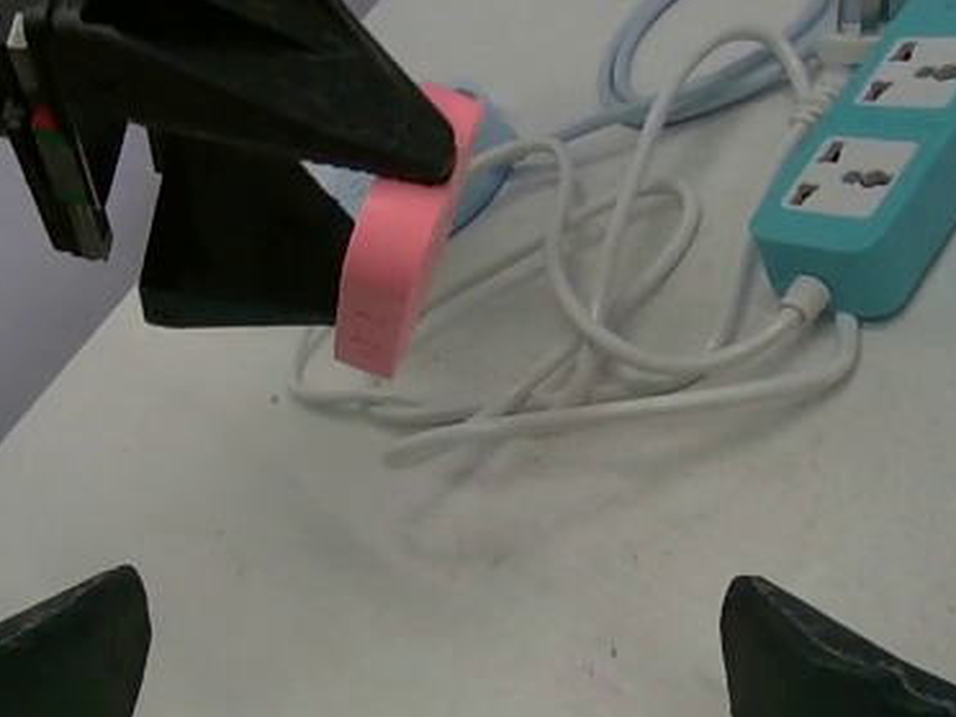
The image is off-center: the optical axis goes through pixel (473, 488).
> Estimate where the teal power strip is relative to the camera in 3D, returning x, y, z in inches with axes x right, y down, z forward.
(4.9, -3.5, 12.5)
